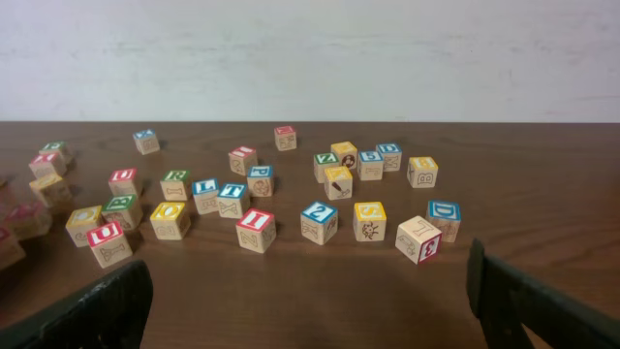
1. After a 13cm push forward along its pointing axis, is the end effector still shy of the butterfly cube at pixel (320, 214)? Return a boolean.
True
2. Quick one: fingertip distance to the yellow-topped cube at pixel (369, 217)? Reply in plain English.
Distance is 23.7cm.
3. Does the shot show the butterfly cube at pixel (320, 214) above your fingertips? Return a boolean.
True.
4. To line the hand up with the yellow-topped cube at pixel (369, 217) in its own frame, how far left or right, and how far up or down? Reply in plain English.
It's 6.3cm to the right and 10.4cm down in the gripper's frame.
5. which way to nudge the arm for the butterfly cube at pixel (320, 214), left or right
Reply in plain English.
Right for the butterfly cube at pixel (320, 214).
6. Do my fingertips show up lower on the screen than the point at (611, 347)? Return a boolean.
False.
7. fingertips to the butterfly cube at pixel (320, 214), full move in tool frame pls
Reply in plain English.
Measured from the fingertips in the gripper's own frame, the butterfly cube at pixel (320, 214) lies 1.2cm to the right, 10.5cm down and 21.0cm forward.
